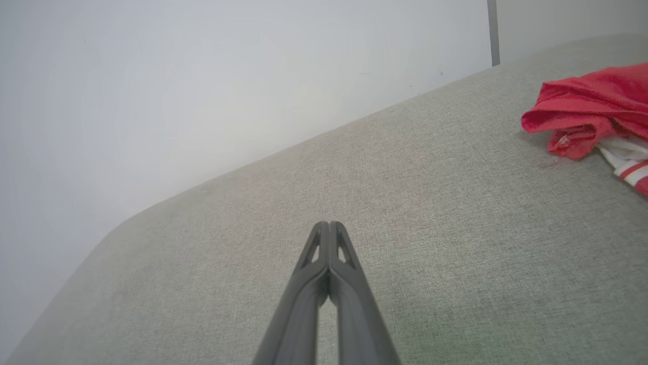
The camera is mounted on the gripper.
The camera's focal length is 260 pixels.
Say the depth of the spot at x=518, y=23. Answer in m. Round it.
0.48 metres or so.
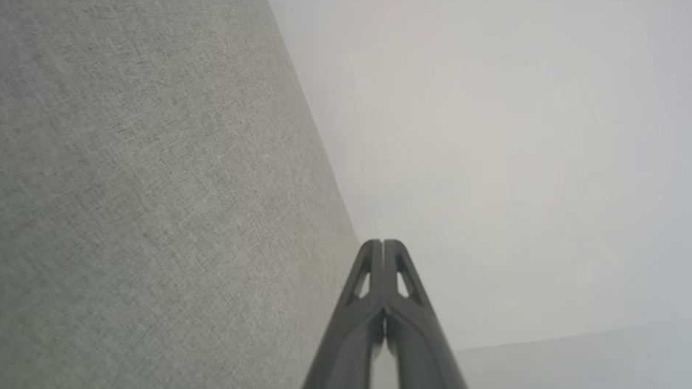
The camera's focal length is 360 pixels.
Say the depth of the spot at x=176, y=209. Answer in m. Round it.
0.20 metres or so.
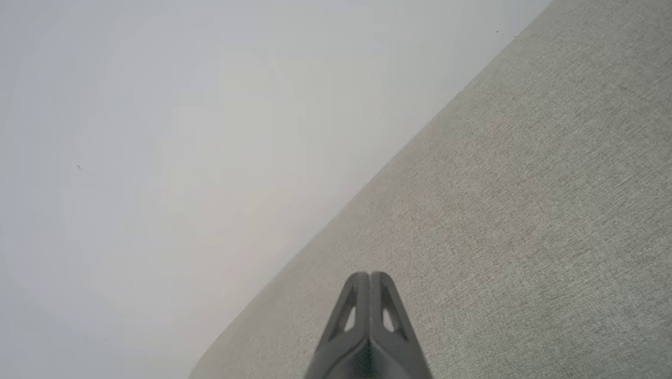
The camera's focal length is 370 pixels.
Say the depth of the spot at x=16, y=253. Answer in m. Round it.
0.60 metres or so.
